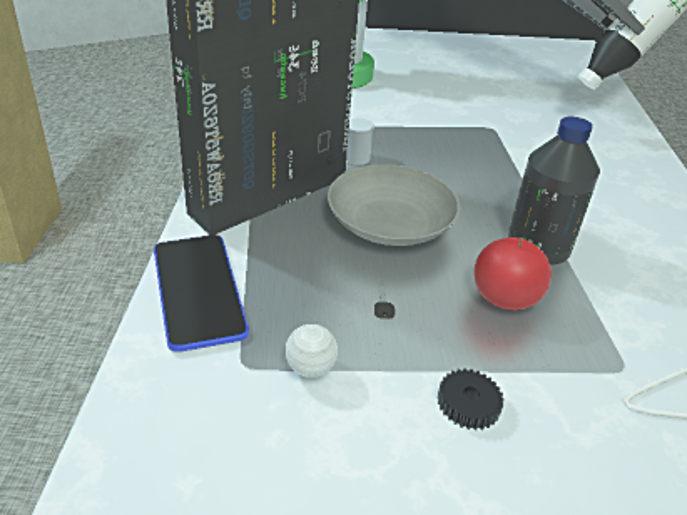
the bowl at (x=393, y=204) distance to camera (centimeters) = 78
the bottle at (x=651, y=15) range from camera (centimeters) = 85
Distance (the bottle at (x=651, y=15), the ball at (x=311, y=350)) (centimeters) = 65
